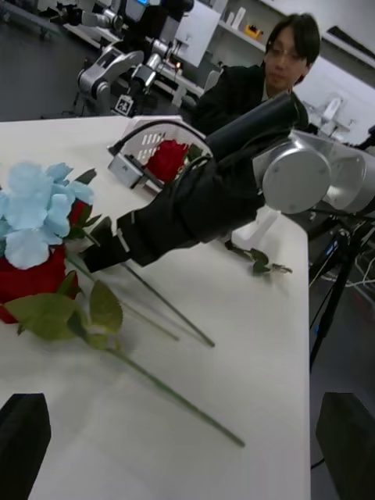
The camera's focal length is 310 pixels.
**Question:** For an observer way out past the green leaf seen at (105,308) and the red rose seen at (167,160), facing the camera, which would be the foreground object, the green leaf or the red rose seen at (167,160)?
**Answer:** the red rose

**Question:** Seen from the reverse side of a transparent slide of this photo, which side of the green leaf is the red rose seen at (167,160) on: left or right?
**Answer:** left

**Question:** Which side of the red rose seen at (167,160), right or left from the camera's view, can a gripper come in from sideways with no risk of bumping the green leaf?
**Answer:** right

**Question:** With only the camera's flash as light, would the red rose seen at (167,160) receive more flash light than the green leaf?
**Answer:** no

